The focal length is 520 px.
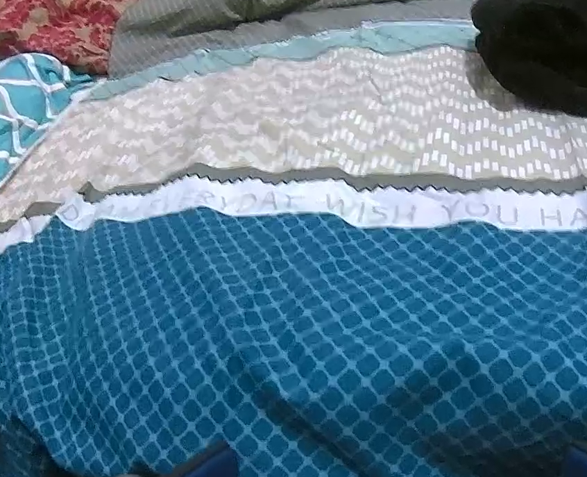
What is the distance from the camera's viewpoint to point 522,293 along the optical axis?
26.6 centimetres

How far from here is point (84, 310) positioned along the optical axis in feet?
1.100

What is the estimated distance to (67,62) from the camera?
806 millimetres

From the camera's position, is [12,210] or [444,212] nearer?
[444,212]

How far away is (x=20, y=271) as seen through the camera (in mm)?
378

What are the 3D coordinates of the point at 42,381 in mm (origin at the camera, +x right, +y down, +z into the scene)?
(-174, 86, 312)

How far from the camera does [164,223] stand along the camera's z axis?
38.1 cm

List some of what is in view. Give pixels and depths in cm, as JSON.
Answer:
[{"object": "bedspread", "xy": [395, 350], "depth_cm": 24.3}]

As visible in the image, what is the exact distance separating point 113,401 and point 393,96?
0.366 meters

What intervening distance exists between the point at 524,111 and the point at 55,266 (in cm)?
42.0

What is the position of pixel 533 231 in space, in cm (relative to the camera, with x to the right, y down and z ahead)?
(14.9, -0.8, 30.1)

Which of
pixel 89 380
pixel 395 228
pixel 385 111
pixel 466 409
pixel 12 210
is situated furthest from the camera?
pixel 12 210

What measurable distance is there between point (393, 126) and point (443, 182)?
0.313 feet

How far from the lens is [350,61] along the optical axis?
1.854 ft

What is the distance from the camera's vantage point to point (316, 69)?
1.869 feet

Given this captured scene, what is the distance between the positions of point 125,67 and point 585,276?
30.06 inches

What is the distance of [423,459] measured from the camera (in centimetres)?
22.9

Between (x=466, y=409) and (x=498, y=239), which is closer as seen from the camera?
(x=466, y=409)
